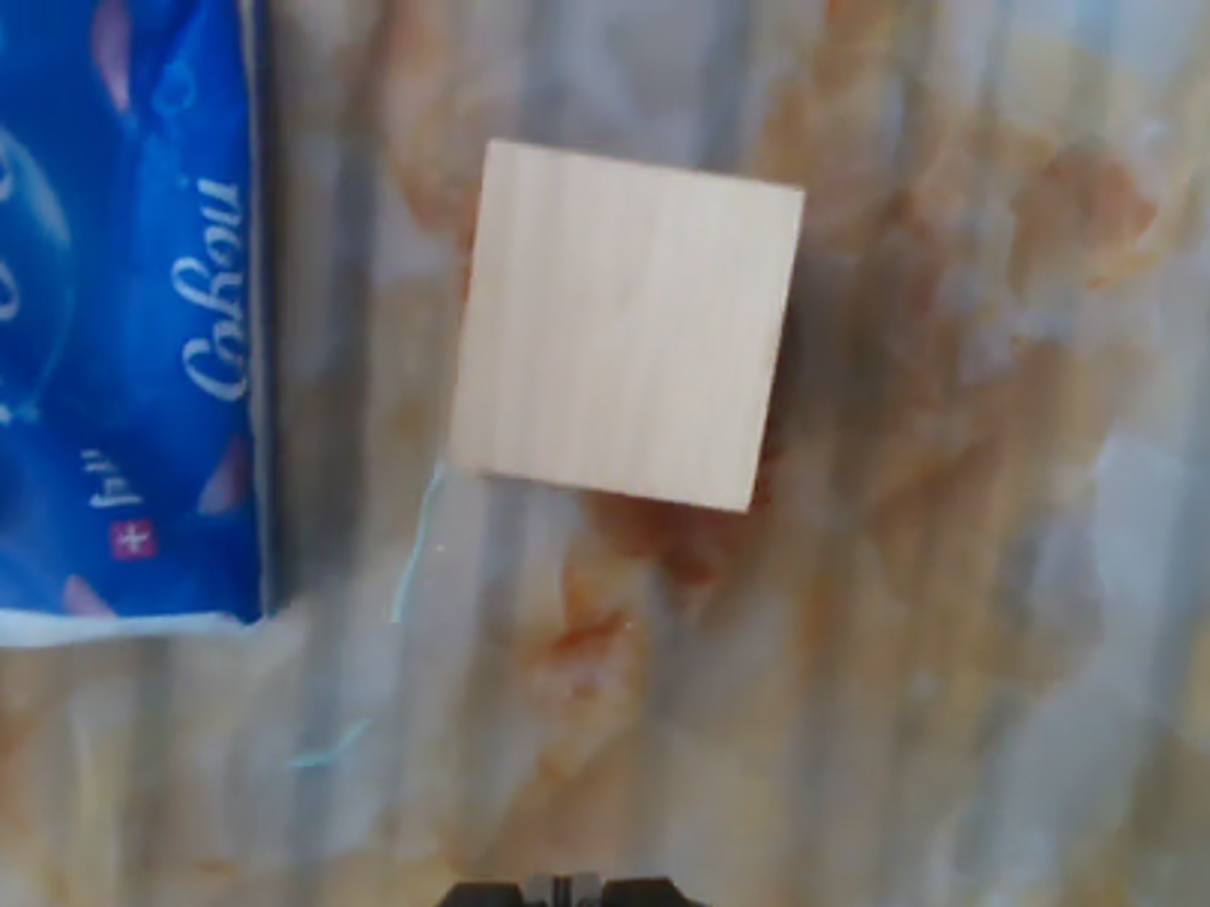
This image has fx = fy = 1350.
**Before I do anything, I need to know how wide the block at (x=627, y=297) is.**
My estimate is 5.8 cm.

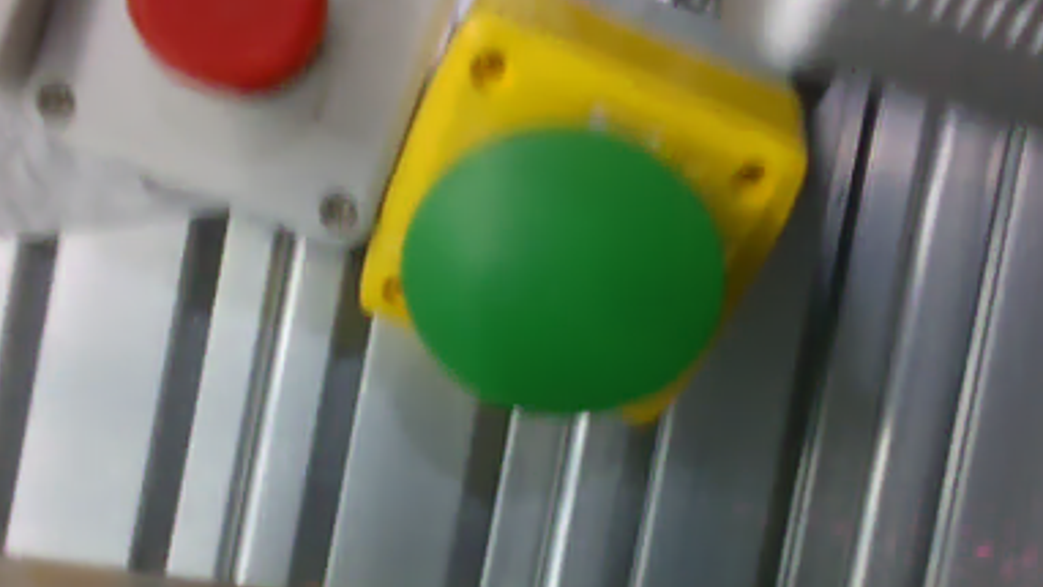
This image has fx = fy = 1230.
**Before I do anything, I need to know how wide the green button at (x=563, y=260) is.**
My estimate is 5.8 cm.

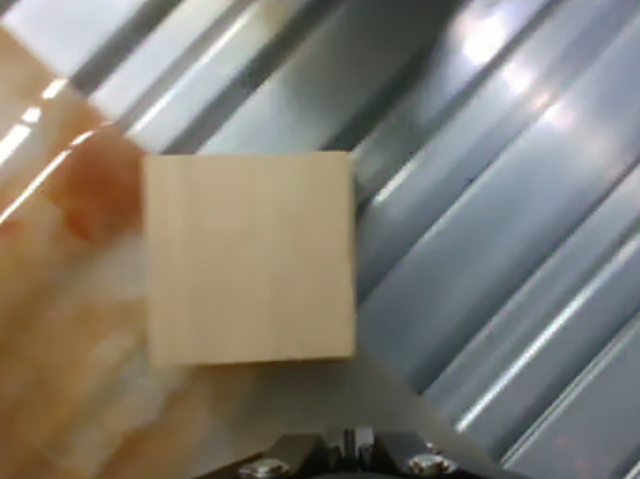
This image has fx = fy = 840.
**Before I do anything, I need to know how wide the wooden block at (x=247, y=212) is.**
My estimate is 5.8 cm.

